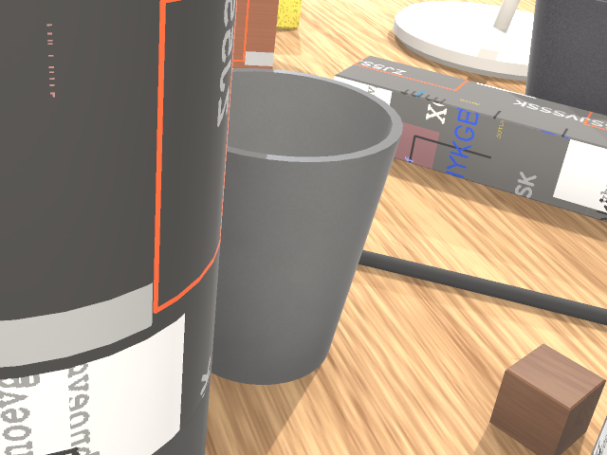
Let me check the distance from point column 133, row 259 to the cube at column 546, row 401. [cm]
About 13.7cm, straight-line.
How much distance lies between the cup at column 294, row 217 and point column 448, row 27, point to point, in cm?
My estimate is 41.9cm.
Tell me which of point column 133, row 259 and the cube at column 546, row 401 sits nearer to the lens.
Point column 133, row 259 is closer.
